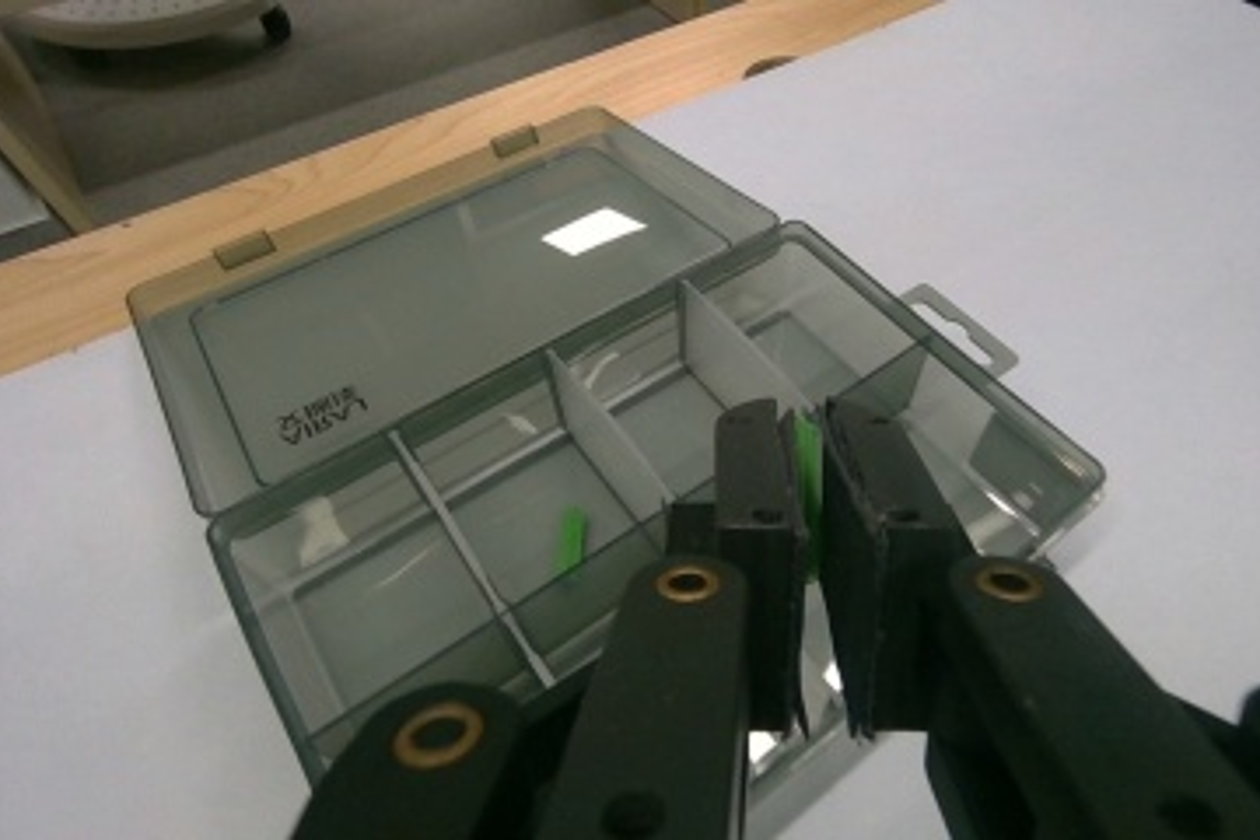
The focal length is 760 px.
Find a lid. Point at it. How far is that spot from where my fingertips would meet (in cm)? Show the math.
Where the fingertips would meet: pixel (786, 470), depth ~ 11.4 cm
Lid: pixel (351, 309), depth ~ 27.4 cm
Ahead = object depth - fingertip depth = 27.4 - 11.4 = 16.0 cm
Right of the fingertips ~ -14.4 cm
Down from the fingertips ~ -4.8 cm
Straight-line distance = sqrt(ahead**2 + right**2 + down**2) = sqrt(16.0**2 + (-14.4)**2 + (-4.8)**2) = 22.1 cm
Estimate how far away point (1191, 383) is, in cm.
27.4
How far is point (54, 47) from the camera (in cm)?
152.4
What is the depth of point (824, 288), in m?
0.257
